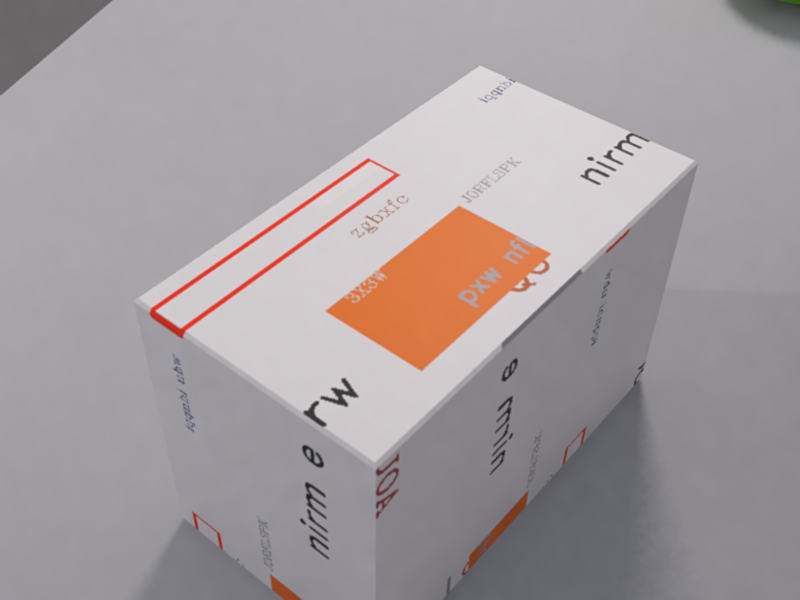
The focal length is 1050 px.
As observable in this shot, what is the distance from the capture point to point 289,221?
24.1cm

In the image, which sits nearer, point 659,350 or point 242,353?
point 242,353

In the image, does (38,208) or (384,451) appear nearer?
(384,451)

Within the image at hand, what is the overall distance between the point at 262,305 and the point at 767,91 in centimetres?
29.0

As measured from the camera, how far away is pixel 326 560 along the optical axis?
230mm

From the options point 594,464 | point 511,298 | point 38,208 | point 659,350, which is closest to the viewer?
point 511,298

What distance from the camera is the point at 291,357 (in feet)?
0.690

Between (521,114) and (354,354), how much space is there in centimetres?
9.5

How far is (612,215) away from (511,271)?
3.2 centimetres

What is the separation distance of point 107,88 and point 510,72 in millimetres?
166

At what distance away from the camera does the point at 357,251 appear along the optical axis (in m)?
0.234

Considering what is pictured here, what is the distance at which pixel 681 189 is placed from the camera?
0.260 m

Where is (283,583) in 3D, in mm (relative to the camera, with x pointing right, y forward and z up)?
(-28, 256, -69)

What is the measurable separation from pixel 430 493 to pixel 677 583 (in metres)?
0.086

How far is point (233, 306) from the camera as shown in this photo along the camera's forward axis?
0.221 meters

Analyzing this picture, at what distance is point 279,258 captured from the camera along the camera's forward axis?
231mm

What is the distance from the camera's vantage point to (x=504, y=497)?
0.263m

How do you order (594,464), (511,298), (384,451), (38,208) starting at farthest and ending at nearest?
(38,208), (594,464), (511,298), (384,451)

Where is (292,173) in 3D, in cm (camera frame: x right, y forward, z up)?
(-4.0, 38.7, 4.7)

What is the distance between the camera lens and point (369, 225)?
0.240 m

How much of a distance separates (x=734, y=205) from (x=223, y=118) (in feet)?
0.645

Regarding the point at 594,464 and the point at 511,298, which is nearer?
the point at 511,298

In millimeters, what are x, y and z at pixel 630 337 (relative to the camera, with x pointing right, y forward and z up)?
(63, 286, -10)
